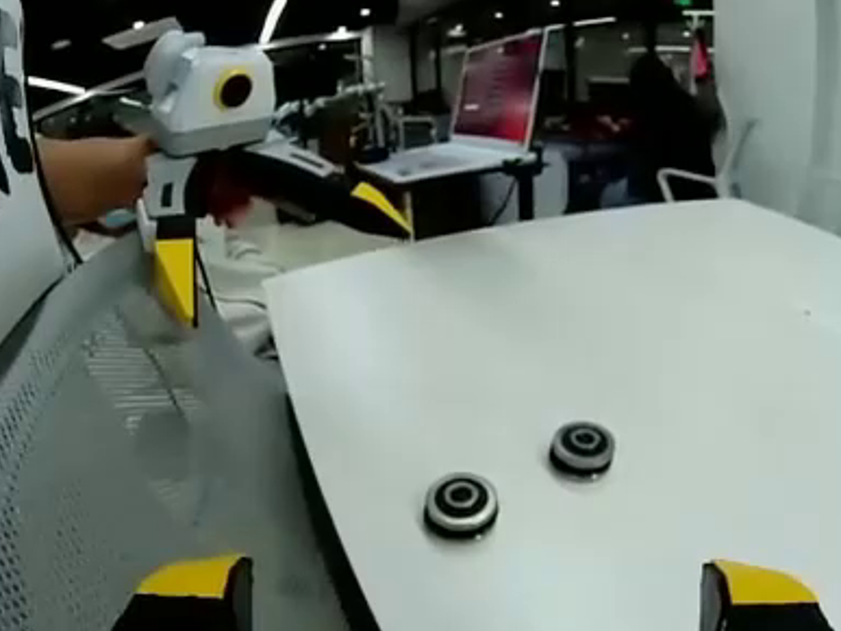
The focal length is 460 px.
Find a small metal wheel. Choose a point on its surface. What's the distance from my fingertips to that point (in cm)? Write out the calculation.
Where the fingertips would meet: pixel (489, 549), depth ≈ 12.5 cm
Small metal wheel: pixel (459, 510), depth ≈ 24.6 cm
Ahead = object depth - fingertip depth = 24.6 - 12.5 = 12.1 cm
Right of the fingertips ≈ -1.3 cm
Down from the fingertips ≈ 3.4 cm
Straight-line distance = sqrt(ahead^2 + right^2 + down^2) = sqrt(12.1^2 + (-1.3)^2 + 3.4^2) = 12.6 cm
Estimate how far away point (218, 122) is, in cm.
22.5
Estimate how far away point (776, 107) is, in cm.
172.2
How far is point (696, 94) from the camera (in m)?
2.04
